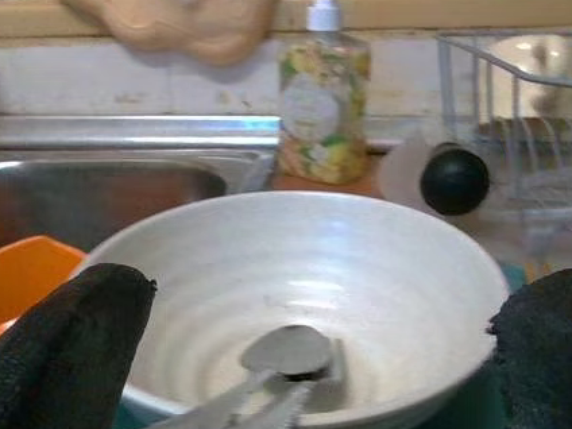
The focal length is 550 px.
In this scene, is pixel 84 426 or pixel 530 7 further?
pixel 530 7

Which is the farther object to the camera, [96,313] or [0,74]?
[0,74]

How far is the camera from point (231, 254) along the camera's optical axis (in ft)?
0.901

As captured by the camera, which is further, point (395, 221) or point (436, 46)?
point (436, 46)

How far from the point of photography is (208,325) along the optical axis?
25.8 cm

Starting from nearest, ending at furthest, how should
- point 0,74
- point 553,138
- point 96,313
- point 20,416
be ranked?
1. point 20,416
2. point 96,313
3. point 553,138
4. point 0,74

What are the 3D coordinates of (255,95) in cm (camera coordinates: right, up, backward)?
(-3.4, 13.1, -60.4)

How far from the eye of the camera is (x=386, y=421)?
14.9cm

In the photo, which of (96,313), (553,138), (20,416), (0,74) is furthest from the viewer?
(0,74)

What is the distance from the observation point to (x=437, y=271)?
0.775ft

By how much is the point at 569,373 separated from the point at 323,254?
8.00 inches

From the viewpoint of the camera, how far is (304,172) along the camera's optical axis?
0.500 m

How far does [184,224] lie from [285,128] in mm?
251

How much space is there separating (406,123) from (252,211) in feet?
1.096

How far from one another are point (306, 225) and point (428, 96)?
1.148 feet

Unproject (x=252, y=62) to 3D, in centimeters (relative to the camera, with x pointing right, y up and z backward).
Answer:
(-3.6, 16.3, -59.3)

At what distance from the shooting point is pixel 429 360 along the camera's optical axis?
0.704ft

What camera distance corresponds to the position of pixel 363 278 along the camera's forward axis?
26.5 cm

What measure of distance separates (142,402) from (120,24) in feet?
1.713

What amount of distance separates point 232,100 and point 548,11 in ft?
1.096

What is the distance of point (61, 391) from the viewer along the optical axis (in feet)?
0.222

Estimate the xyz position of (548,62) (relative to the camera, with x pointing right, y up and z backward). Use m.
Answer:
(0.204, 0.117, -0.424)

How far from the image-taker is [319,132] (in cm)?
47.7
